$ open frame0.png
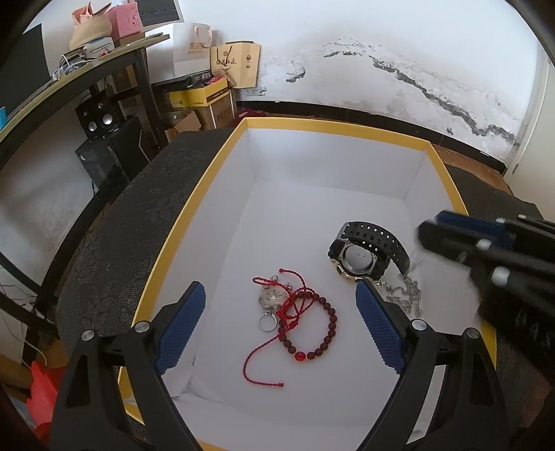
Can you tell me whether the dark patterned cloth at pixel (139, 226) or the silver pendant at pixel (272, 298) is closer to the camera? the silver pendant
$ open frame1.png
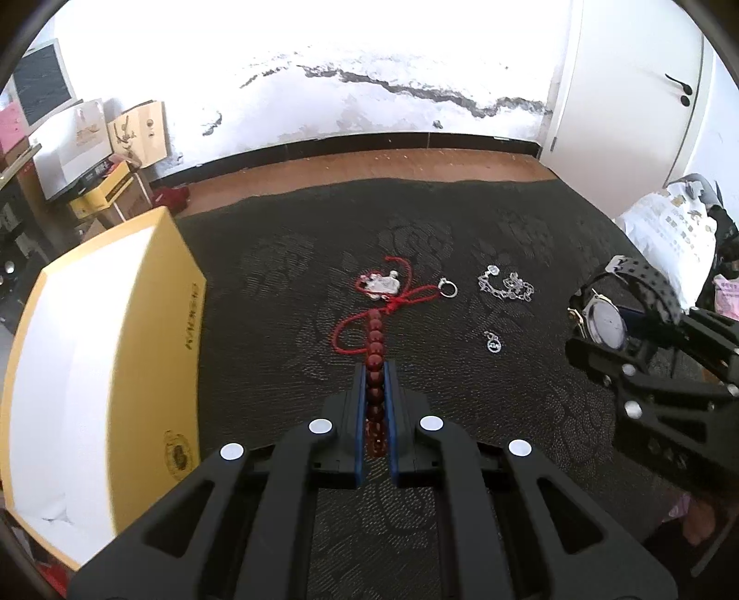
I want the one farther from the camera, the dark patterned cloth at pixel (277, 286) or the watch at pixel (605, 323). the dark patterned cloth
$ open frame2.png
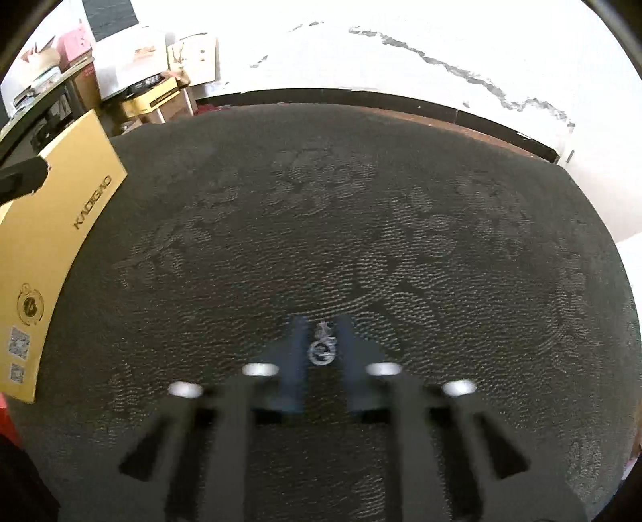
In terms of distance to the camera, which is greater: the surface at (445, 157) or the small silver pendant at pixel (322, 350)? the surface at (445, 157)
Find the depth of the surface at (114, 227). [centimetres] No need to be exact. 18 centimetres
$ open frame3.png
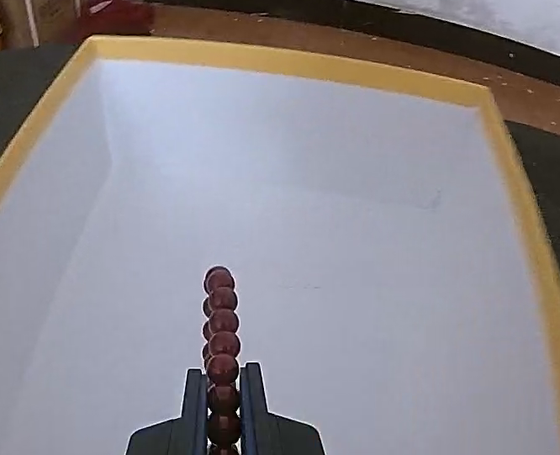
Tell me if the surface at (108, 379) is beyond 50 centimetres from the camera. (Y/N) N
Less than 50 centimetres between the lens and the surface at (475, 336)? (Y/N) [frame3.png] Y
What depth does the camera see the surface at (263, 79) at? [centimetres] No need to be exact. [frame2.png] 115 centimetres
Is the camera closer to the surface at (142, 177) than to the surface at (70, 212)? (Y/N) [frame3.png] N
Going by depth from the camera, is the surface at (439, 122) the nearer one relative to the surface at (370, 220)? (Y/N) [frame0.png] N
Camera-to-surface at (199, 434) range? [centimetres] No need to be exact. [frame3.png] 9 centimetres
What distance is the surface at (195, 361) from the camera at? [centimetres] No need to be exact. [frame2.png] 12 centimetres
